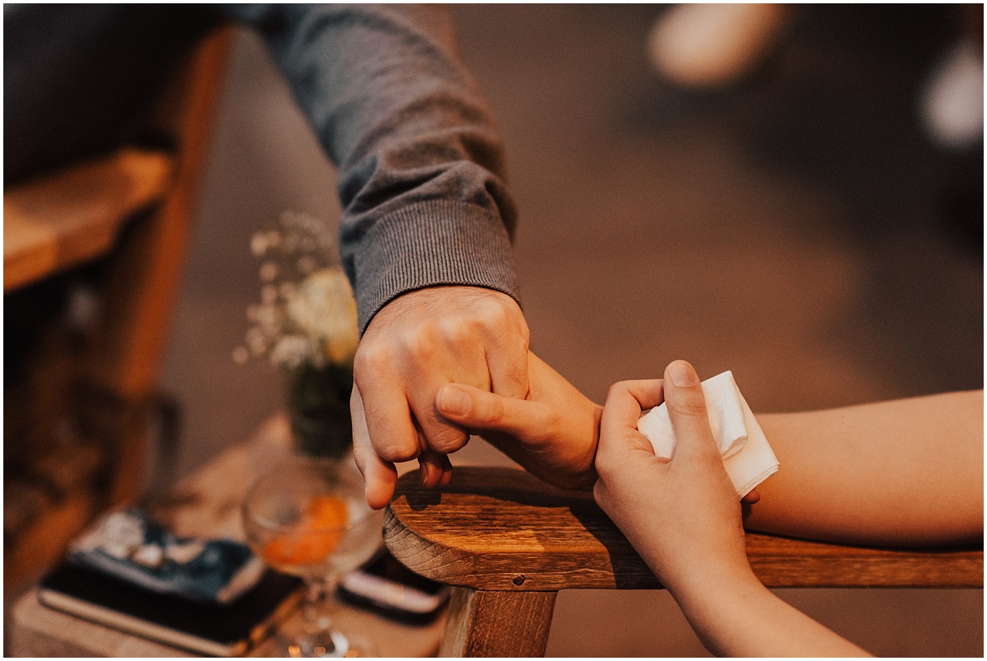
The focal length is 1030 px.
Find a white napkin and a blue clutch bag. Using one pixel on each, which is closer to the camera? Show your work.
White napkin: pixel (726, 433), depth ≈ 56.1 cm
Blue clutch bag: pixel (167, 558), depth ≈ 77.5 cm
Compare the depths: 56.1 < 77.5
Answer: white napkin
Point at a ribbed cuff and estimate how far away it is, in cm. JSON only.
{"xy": [430, 253], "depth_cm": 61.6}
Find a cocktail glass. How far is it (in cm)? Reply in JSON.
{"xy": [314, 540], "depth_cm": 70.4}
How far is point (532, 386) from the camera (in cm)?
58.7
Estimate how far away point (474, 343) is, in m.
0.568
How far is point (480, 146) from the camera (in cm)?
70.9
